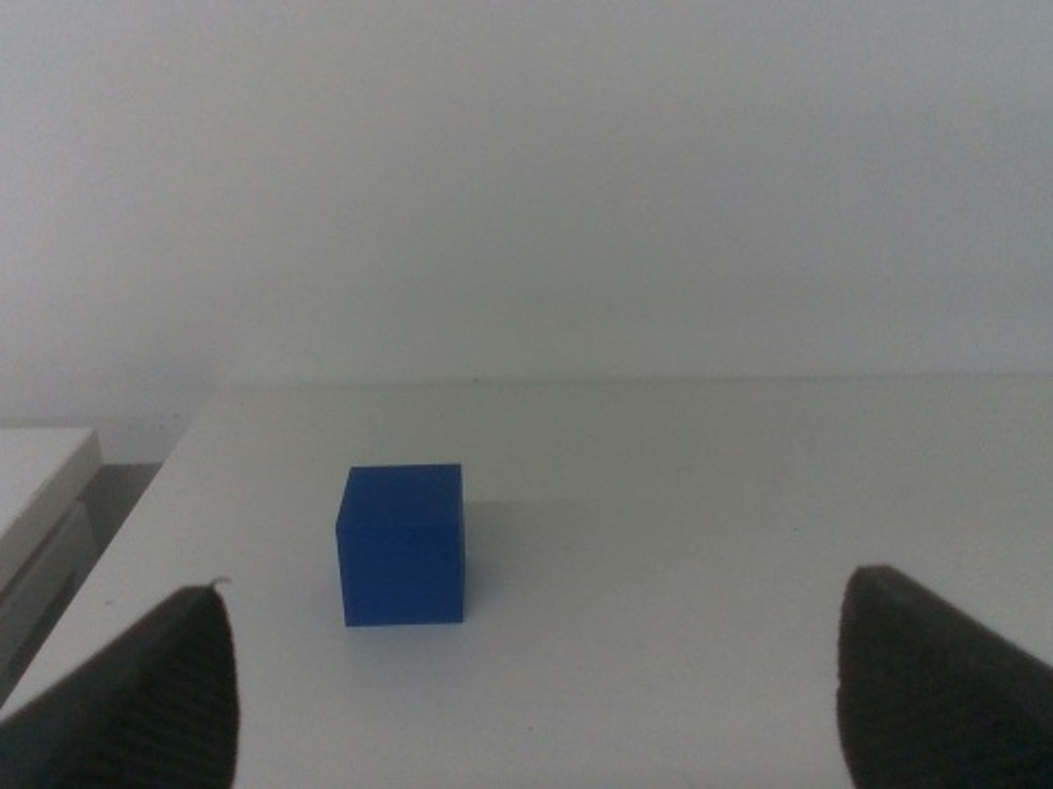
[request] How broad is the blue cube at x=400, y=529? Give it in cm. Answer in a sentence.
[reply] The blue cube at x=400, y=529 is roughly 5.1 cm across.
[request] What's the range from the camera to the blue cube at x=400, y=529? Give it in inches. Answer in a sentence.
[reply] The distance from the camera to the blue cube at x=400, y=529 is 15.8 in.
